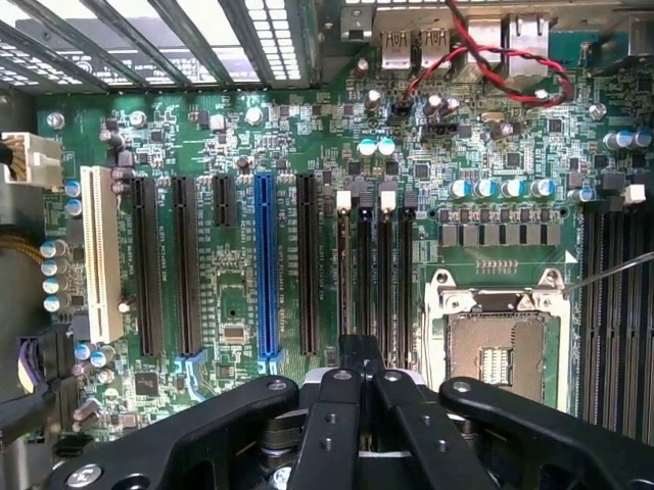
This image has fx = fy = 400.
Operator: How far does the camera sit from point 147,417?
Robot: approximately 21.3 centimetres
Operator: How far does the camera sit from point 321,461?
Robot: approximately 7.3 centimetres
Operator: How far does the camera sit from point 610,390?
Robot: approximately 20.5 centimetres
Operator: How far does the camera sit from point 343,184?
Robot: approximately 20.2 centimetres
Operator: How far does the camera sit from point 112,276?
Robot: approximately 19.8 centimetres
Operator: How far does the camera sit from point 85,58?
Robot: approximately 16.1 centimetres
